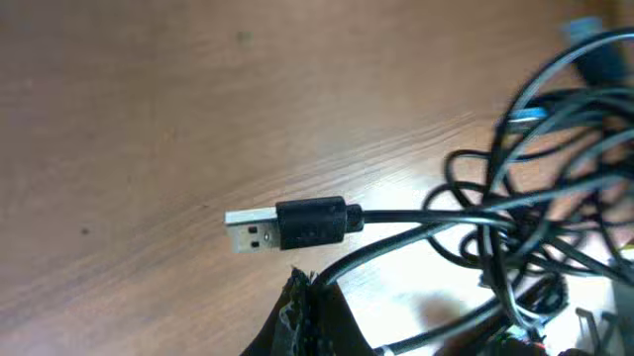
range to the black USB plug near (x=288, y=226): 11.5 cm
point (x=104, y=133) compared to point (x=405, y=94), nearer: Point (x=104, y=133)
distance from point (x=270, y=28) to the black USB plug near (x=288, y=226): 31.3 cm
point (x=270, y=28) depth estimate: 36.3 cm
sensor-to-point (x=329, y=289) distance: 8.2 cm
distance point (x=67, y=151) to point (x=329, y=289): 31.0 cm
3D distance between point (x=104, y=133) and point (x=61, y=265): 12.5 cm
